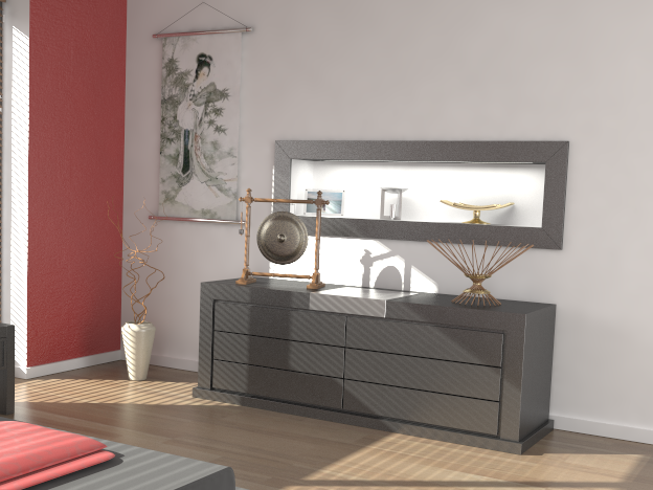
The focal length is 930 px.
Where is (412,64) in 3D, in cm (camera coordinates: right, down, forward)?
(44, -92, 480)

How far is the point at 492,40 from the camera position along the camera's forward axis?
4.61m

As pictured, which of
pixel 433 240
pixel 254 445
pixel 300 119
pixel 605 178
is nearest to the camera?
pixel 254 445

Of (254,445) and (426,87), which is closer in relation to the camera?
(254,445)

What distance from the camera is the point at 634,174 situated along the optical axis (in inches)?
170

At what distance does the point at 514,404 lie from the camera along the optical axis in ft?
13.2

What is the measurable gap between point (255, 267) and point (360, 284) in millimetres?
664

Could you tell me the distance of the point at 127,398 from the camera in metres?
4.71

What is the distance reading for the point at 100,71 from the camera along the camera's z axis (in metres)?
5.48

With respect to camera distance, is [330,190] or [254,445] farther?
[330,190]

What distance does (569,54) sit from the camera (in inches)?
175

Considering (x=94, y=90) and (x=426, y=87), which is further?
(x=94, y=90)

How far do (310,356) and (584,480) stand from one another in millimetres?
1412

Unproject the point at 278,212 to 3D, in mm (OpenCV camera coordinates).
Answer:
(-248, -170, 4803)

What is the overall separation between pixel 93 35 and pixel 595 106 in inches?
113

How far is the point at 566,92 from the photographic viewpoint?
4.45 meters

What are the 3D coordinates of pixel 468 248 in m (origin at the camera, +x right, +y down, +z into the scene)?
(0.71, 0.02, 4.69)

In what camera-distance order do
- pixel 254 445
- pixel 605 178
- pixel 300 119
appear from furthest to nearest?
pixel 300 119 → pixel 605 178 → pixel 254 445

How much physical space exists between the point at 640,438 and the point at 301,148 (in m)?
2.26

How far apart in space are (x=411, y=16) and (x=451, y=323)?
164 centimetres

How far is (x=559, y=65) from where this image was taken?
4.47 m

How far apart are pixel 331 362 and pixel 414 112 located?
1.36 m

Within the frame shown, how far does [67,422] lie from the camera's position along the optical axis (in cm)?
417
